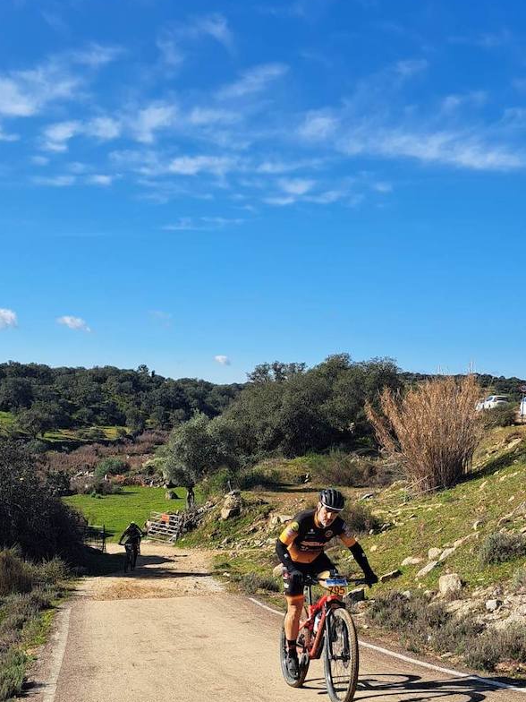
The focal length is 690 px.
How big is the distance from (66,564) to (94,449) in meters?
51.5

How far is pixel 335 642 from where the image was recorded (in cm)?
674

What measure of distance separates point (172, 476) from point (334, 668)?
128 ft

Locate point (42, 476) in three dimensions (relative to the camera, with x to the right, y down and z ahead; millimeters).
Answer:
(-8034, 4653, 24625)

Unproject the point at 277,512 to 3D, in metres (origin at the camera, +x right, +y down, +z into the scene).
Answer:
(0.60, 6.58, 27.11)

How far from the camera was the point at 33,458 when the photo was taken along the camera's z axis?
25321 millimetres

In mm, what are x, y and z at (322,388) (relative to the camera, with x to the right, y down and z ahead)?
(4414, 2984, 51256)

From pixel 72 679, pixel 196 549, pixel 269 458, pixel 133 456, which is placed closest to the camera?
pixel 72 679

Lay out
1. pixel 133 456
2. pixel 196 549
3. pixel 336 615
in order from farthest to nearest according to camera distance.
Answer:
1. pixel 133 456
2. pixel 196 549
3. pixel 336 615

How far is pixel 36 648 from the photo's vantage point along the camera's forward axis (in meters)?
9.99

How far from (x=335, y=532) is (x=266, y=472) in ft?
98.2

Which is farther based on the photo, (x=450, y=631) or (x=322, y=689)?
(x=450, y=631)

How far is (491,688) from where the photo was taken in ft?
23.2

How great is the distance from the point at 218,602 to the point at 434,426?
10038mm

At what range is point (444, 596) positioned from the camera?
38.1 feet

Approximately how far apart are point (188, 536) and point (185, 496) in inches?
578

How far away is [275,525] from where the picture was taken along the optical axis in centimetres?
2556

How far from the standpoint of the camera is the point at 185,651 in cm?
979

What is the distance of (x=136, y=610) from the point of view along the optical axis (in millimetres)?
13829

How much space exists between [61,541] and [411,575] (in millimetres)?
13685

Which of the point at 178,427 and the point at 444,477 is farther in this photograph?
the point at 178,427

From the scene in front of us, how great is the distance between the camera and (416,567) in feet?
46.0

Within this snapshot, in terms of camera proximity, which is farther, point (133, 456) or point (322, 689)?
point (133, 456)
